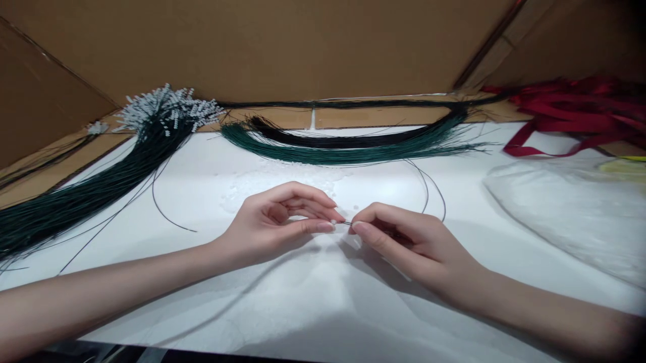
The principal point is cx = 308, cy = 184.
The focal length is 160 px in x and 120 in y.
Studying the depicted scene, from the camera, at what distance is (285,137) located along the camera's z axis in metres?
0.316

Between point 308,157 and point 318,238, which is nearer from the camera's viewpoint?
point 318,238

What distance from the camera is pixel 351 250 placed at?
0.571ft

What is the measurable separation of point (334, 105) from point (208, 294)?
1.651ft

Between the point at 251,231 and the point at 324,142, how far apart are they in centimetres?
24.2

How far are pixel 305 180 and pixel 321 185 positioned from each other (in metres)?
0.027

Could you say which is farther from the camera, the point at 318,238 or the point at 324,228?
the point at 318,238

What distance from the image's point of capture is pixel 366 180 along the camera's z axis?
235 mm

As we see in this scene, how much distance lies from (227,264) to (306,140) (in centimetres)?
27.4

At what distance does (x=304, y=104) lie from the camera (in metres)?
0.412

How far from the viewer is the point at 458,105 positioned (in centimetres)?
34.4

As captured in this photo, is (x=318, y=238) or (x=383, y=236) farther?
(x=318, y=238)

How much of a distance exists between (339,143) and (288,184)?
19.6 centimetres

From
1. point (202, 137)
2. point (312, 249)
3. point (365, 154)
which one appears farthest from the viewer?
point (202, 137)

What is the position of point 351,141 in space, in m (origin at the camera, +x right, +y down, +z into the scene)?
(0.078, -0.104, 0.289)

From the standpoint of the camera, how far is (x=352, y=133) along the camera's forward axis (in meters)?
0.318

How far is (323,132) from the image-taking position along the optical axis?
324 millimetres

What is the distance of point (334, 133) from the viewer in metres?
0.321

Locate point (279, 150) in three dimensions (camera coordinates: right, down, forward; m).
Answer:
(-0.052, -0.081, 0.283)

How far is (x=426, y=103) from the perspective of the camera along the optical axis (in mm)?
363

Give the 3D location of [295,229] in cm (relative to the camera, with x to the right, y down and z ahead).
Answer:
(-1.2, 5.3, 14.2)

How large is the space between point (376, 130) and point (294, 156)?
0.611ft

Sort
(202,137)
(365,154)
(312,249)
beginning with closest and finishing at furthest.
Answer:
(312,249) < (365,154) < (202,137)
